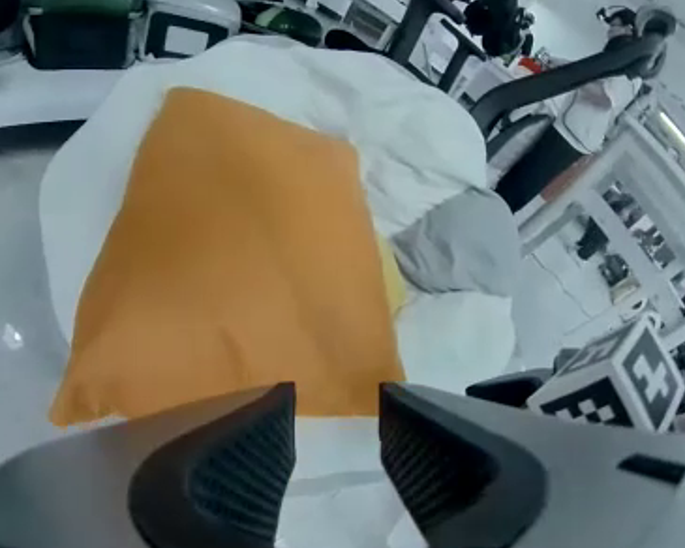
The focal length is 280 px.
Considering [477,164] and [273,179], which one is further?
[477,164]

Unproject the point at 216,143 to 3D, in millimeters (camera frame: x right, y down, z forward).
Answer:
(-182, -186, 361)

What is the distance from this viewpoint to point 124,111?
1.172 feet

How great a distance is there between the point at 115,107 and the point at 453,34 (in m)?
1.170

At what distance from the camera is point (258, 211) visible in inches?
13.35

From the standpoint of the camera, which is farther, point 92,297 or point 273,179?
point 273,179

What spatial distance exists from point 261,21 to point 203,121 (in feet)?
2.394

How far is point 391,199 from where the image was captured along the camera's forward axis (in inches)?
24.31

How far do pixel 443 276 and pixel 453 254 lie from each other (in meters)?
0.052

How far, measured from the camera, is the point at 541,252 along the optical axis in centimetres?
187.8

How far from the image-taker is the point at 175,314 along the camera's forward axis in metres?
0.240

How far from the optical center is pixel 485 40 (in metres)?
0.960

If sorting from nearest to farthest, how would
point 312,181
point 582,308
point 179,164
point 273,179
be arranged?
point 179,164
point 273,179
point 312,181
point 582,308

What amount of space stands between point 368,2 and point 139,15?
0.629 metres

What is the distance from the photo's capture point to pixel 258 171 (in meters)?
0.370

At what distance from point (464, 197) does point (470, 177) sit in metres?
0.050

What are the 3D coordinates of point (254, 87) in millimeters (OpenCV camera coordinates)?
(-180, -379, 490)

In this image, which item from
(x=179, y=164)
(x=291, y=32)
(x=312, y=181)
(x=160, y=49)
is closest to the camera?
(x=179, y=164)

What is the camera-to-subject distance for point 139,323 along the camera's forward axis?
0.220m

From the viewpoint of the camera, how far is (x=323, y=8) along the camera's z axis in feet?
8.545

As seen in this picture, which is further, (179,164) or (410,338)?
(410,338)

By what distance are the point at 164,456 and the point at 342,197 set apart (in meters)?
0.434

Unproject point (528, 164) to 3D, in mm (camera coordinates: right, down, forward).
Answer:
(1256, -713, 1626)
